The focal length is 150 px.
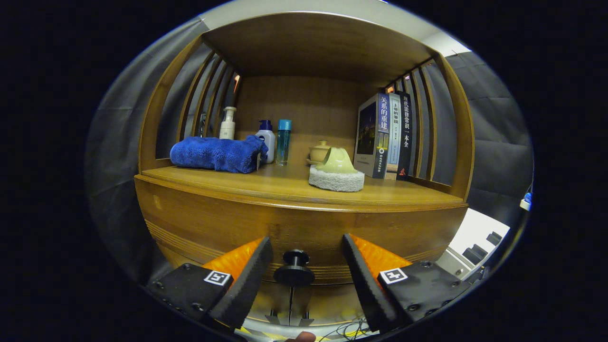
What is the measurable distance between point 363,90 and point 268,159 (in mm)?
464

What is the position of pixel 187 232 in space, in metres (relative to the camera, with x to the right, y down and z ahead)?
(-0.167, 0.097, 0.142)

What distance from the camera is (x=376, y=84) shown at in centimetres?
46.7

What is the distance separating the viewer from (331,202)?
0.144m

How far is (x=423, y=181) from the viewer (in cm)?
27.6

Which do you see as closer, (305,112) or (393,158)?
(393,158)

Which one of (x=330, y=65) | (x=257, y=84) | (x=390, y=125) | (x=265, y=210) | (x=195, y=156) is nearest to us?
(x=265, y=210)

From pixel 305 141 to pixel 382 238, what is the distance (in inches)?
17.31

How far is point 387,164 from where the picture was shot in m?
0.345

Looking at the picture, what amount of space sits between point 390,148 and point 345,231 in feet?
0.958

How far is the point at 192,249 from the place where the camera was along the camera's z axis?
0.146 meters

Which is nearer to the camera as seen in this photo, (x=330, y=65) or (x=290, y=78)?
(x=330, y=65)

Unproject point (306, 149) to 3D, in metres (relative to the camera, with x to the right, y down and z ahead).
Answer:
(-0.006, -0.088, 0.523)

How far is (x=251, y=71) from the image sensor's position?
43.4 centimetres

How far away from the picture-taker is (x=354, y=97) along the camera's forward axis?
0.496 metres

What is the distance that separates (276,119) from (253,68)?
0.869 ft

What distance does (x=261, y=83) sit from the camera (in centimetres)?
48.4
